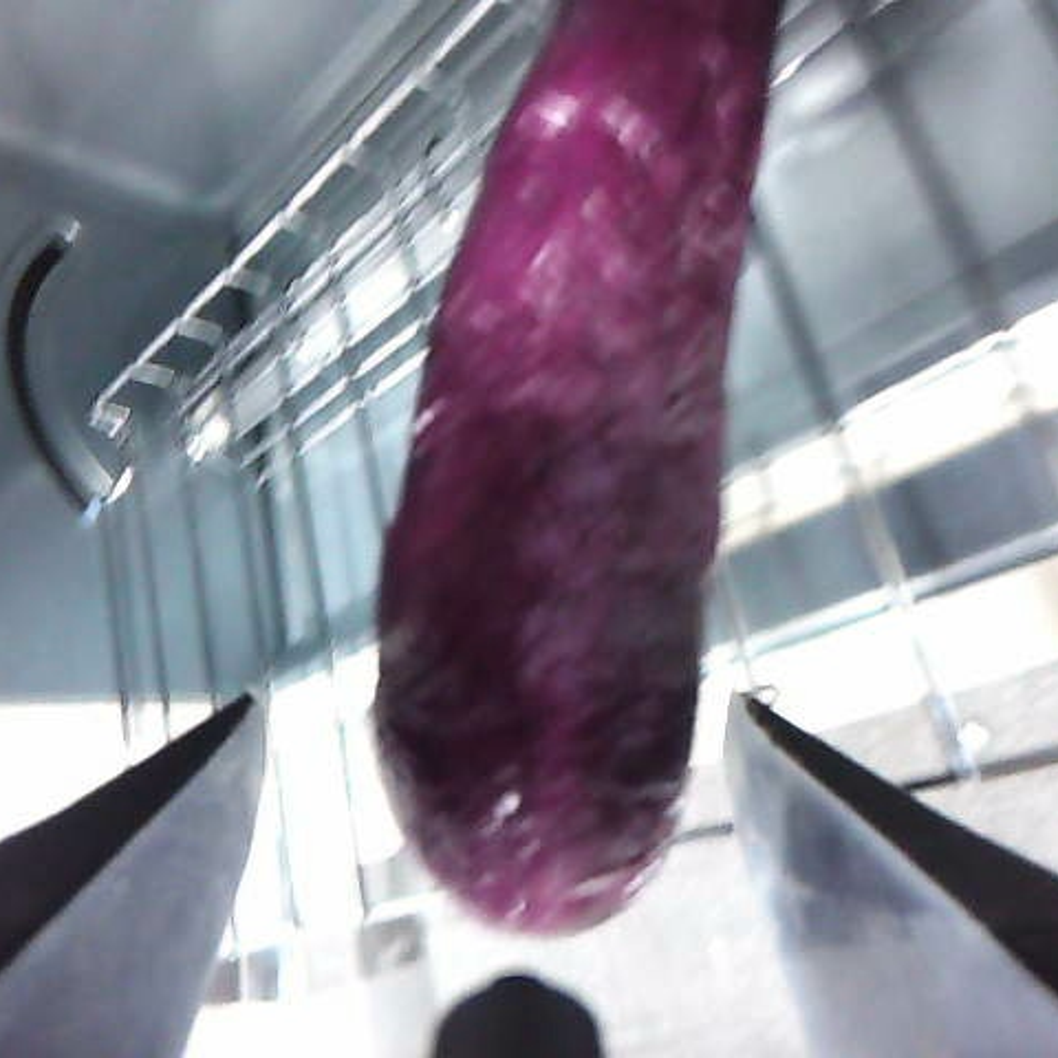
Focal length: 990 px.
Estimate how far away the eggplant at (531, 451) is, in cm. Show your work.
True span ≈ 3.8 cm
Edges: (413, 436), (721, 475)
Apparent span = √((721 − 413)² + (475 − 436)²) = 310 px
Depth = focal length × true span ÷ apparent span = 990 × 3.8 ÷ 310 = 12.1 cm
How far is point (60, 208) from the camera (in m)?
0.268
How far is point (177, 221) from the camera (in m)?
0.286
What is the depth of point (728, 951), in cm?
21.6
